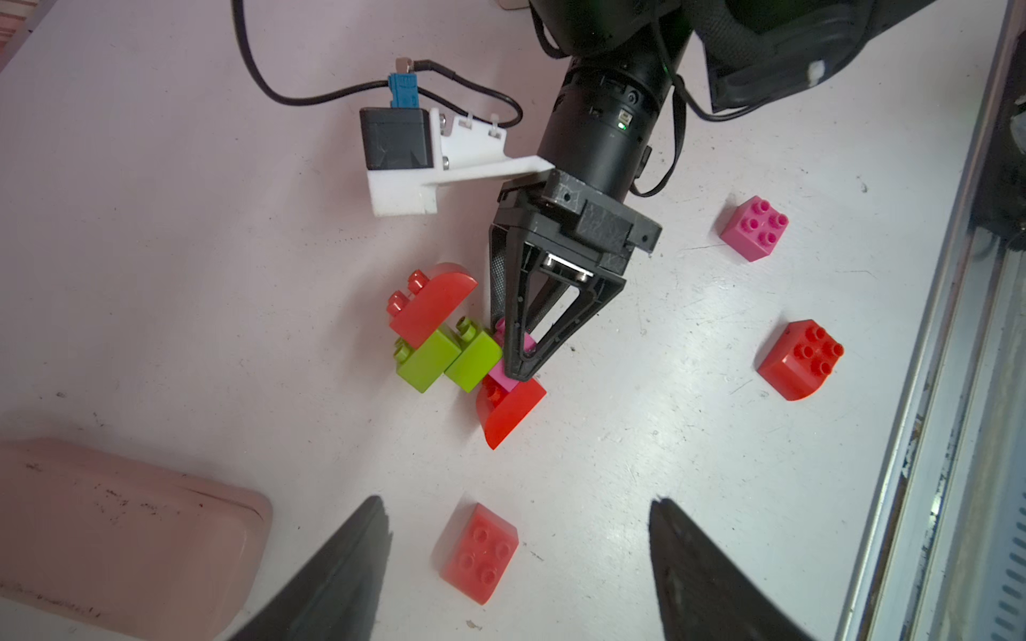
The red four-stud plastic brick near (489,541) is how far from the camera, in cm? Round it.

I'd say 22 cm.

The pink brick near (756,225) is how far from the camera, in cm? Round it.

I'd say 26 cm.

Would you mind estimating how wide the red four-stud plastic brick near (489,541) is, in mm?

Best guess: 32 mm.

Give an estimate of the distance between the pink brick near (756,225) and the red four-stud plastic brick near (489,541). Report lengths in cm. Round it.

I'd say 28 cm.

